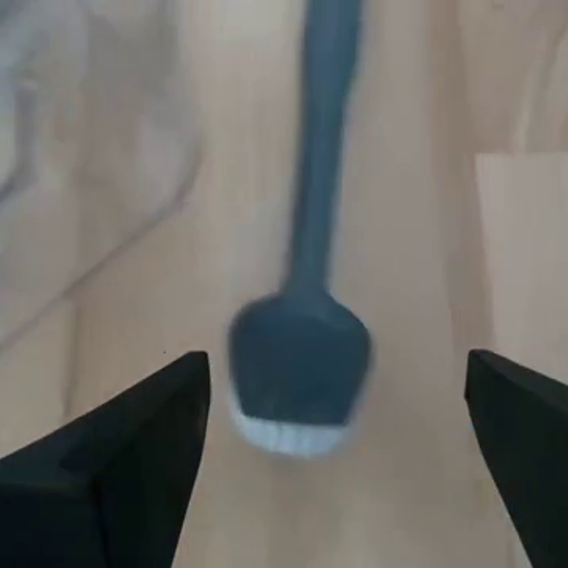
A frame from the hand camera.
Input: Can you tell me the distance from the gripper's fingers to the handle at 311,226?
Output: 7.7 cm
